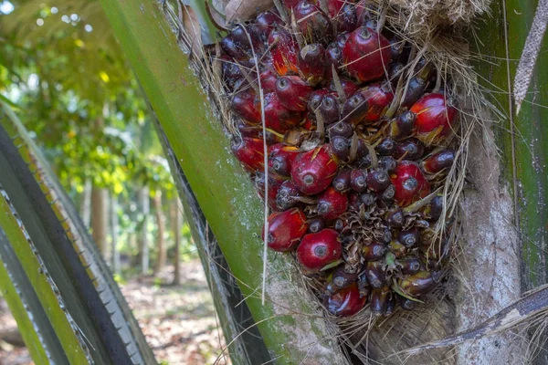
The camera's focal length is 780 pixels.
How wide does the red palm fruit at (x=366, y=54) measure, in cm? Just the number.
3.5

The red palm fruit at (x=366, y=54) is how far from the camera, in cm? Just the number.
57.6

